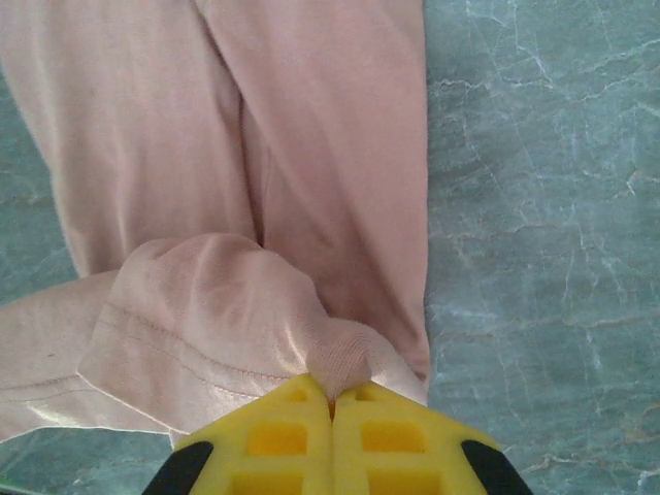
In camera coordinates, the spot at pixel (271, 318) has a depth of 10.8 cm.
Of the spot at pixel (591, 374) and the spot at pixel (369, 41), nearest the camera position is the spot at pixel (369, 41).
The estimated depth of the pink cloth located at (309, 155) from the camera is 19.3 cm.
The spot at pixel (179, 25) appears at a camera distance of 18.8 cm.
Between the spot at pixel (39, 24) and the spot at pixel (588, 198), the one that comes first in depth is the spot at pixel (588, 198).
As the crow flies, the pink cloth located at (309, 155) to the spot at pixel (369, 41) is 5.6 cm.
